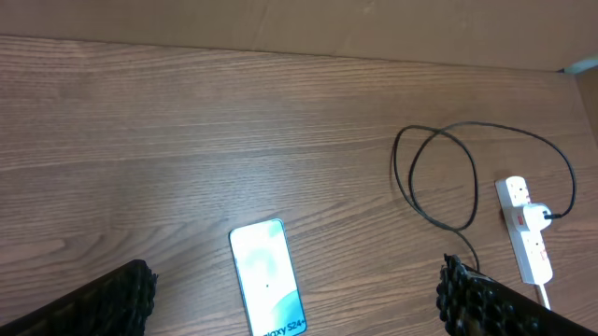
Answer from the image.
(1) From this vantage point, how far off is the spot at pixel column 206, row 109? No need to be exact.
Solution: The camera is 17 in from the spot at pixel column 206, row 109.
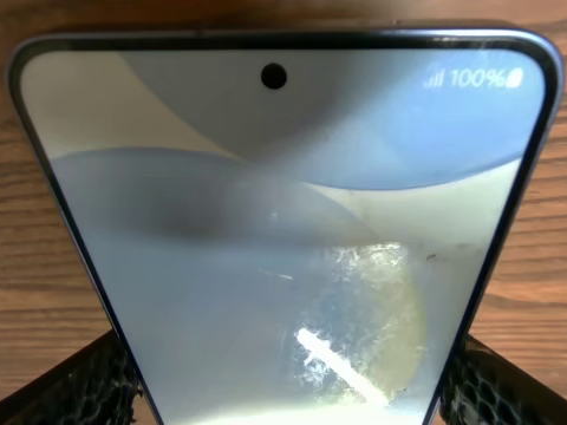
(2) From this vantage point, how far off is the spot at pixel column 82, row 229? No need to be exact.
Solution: The camera is 3 in from the spot at pixel column 82, row 229.
